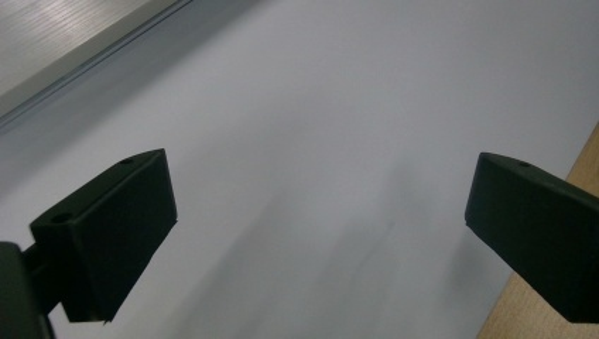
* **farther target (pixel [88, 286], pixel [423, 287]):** pixel [423, 287]
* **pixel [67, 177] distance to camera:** 14.9 centimeters
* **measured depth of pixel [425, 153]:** 14.3 centimeters
